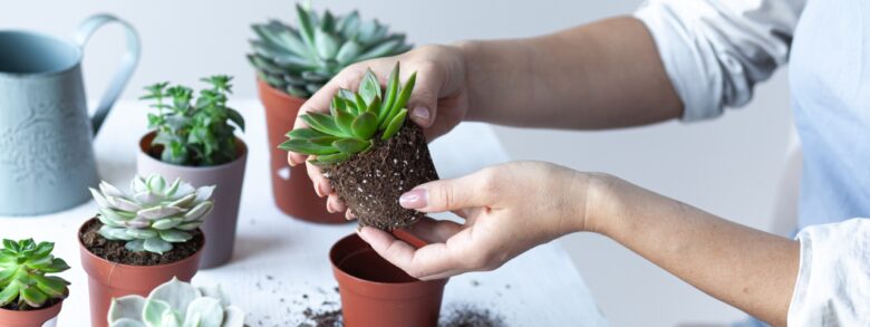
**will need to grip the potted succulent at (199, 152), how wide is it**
0.3 feet

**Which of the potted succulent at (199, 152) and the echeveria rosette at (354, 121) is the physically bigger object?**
the potted succulent

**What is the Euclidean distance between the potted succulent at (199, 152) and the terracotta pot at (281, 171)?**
0.4 feet

